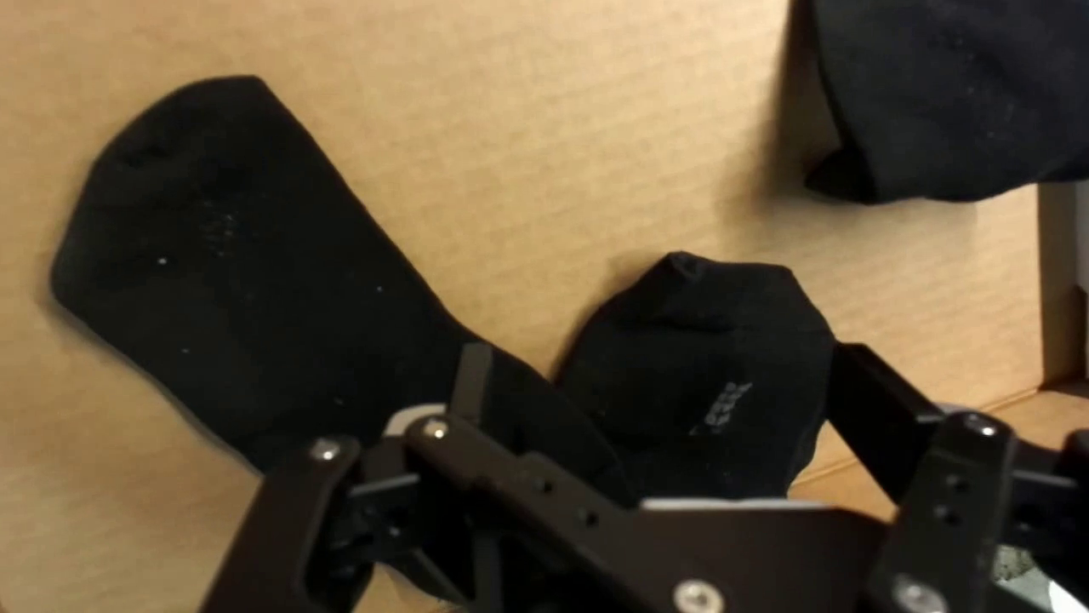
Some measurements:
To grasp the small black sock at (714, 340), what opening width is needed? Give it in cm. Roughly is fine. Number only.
8

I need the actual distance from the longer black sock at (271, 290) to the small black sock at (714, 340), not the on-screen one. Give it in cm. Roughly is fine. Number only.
13

